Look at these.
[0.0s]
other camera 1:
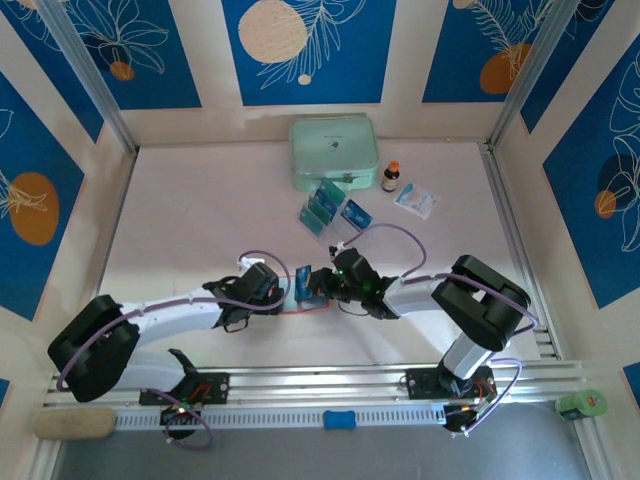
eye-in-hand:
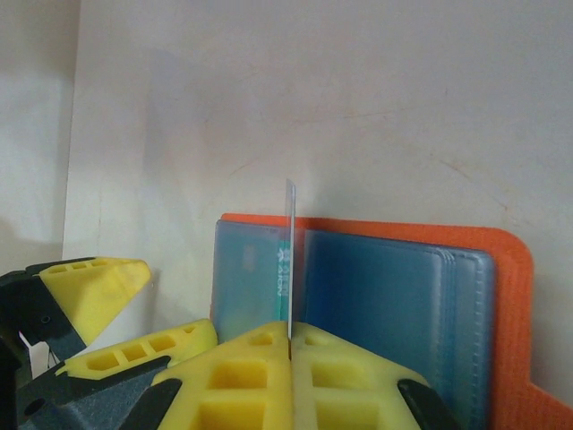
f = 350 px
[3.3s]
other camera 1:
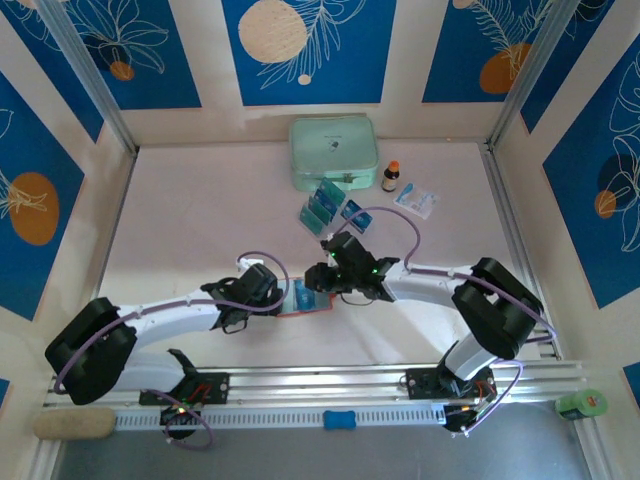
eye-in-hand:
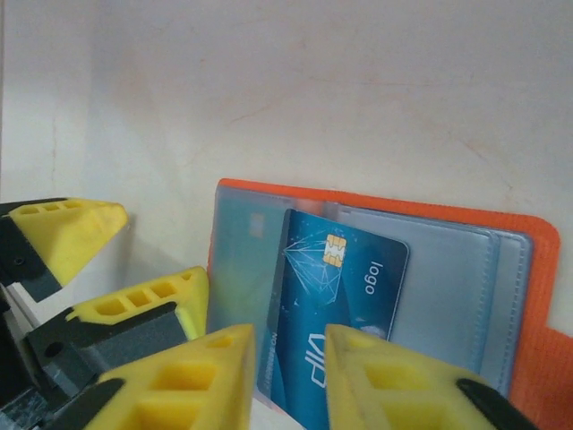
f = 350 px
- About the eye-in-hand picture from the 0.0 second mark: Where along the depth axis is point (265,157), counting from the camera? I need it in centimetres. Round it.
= 16
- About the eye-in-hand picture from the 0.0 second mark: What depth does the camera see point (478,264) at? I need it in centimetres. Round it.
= 8
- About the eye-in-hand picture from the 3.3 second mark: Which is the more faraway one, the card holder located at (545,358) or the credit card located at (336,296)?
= credit card
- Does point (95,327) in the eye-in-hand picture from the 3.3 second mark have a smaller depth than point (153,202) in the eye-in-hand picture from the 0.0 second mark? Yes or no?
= Yes.
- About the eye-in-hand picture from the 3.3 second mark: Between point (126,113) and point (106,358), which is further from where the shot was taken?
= point (126,113)
